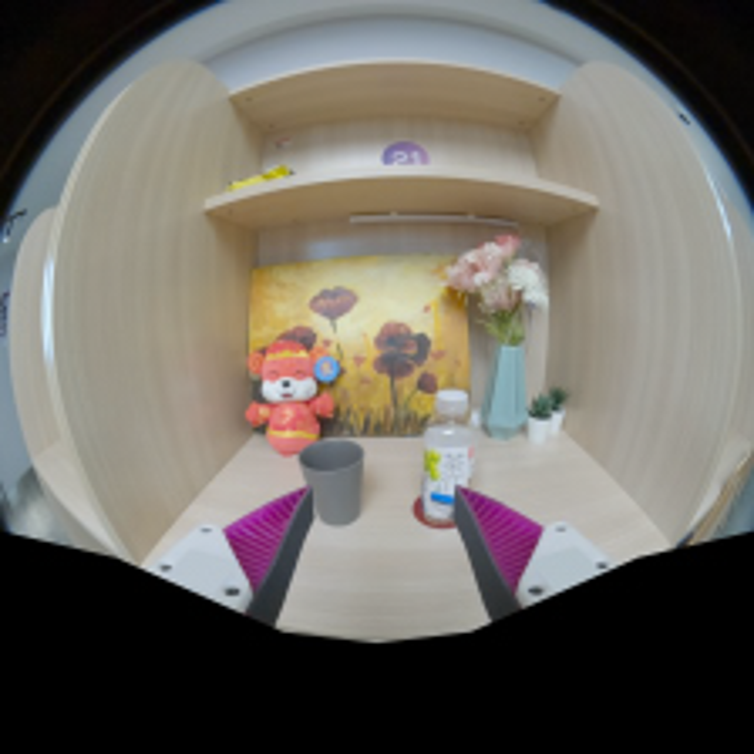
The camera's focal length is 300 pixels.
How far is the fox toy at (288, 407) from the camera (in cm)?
60.0
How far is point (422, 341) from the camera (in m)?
0.622
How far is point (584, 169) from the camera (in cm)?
35.9
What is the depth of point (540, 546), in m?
0.081
